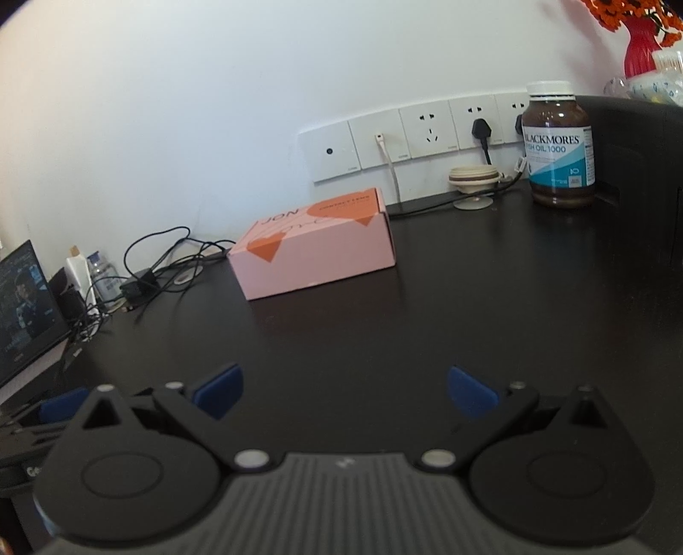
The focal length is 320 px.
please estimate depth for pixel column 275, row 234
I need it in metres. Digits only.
0.330
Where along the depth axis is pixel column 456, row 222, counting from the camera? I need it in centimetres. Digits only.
37.3
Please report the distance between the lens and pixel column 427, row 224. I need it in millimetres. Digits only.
393
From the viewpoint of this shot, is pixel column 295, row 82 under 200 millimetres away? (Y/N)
N.
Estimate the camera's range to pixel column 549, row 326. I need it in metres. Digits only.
0.183
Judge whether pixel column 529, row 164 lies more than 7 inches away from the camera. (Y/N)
Y.
